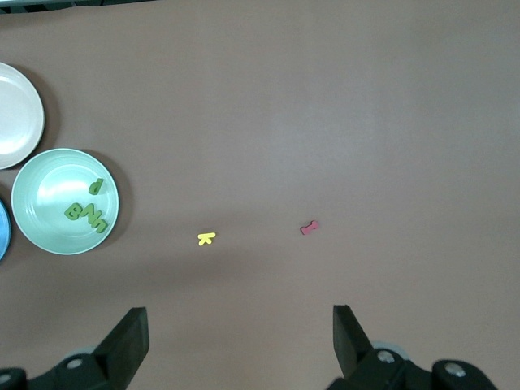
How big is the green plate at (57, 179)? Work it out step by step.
Real size ≈ 19.4 cm
Edges: (11, 201), (118, 201)
Size in the image = 118 - 11 = 107 px
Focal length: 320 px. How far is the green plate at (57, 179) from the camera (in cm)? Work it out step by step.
Distance from the camera = focal length × real size / size in the image = 320 × 19.4 / 107 = 58.0 cm
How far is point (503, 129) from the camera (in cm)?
60.3
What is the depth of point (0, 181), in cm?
59.9
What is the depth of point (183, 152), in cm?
60.0
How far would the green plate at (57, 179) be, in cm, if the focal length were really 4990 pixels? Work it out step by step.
Distance from the camera = focal length × real size / size in the image = 4990 × 19.4 / 107 = 904.7 cm
